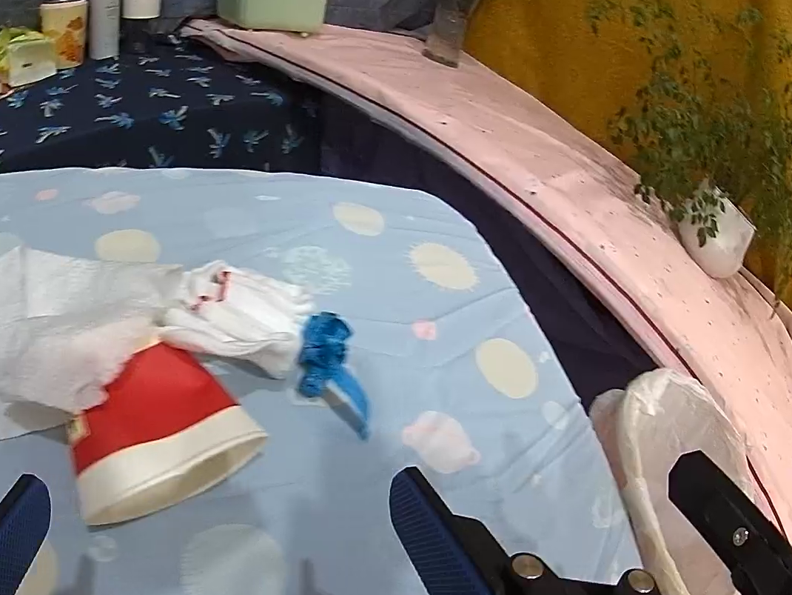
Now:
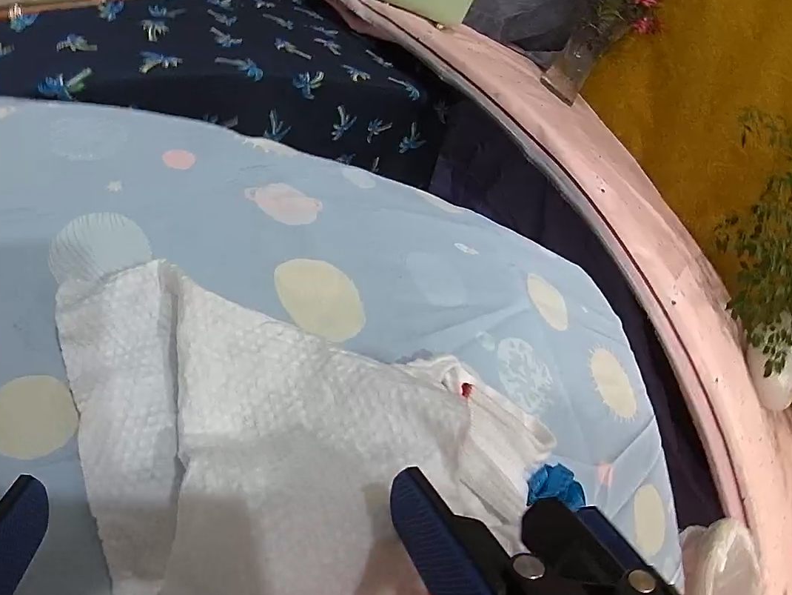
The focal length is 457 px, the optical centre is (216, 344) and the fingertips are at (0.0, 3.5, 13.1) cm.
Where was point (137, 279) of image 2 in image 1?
[7, 258]
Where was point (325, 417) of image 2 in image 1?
[99, 296]
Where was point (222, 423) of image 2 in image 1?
[44, 312]
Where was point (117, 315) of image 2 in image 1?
out of view
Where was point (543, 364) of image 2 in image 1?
[340, 260]
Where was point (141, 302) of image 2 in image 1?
[11, 270]
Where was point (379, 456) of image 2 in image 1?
[118, 302]
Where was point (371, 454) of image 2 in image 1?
[114, 303]
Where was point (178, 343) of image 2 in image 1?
[24, 280]
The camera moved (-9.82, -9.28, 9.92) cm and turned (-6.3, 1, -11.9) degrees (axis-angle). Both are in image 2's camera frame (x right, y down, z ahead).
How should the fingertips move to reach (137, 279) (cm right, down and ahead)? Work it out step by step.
In image 1: (7, 258)
Lens distortion: too large to triangulate
Estimated depth: about 16.9 cm
Right of the camera = (x - centre x) * depth / focal length = (137 - 216) * 16.9 / 457 = -2.9 cm
Down from the camera = (y - centre y) * depth / focal length = (279 - 344) * 16.9 / 457 = -2.4 cm
Offset = (right, down, depth) - fingertips = (-2.9, -2.4, 16.9) - (0.0, 3.5, 13.1) = (-2.9, -5.9, 3.8) cm
Between the fingers? no
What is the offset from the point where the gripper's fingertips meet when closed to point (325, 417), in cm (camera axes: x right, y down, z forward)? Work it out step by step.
In image 1: (99, 296)
Lens distortion: small
With the camera's turn undone = (99, 296) rotated by (6.3, -1, 11.9) degrees = (106, 220)
Shift in x = 106 - 325 = -219 px
Pixels from centre = 106 - 216 = -110 px
Depth = (focal length * move right - pixels from centre * move ahead) / shift = (457 * (-9.82) - (-110) * 9.92) / (-219) = (-4487.74 - (-1091.2)) / (-219) = -3396.54 / (-219) = 15.5 cm
Right of the camera = (x - centre x) * depth / focal length = (325 - 216) * 15.5 / 457 = 3.7 cm
Down from the camera = (y - centre y) * depth / focal length = (417 - 344) * 15.5 / 457 = 2.5 cm
Offset = (right, down, depth) - fingertips = (3.7, 2.5, 15.5) - (0.0, 3.5, 13.1) = (3.7, -1.0, 2.4) cm
Between the fingers? no
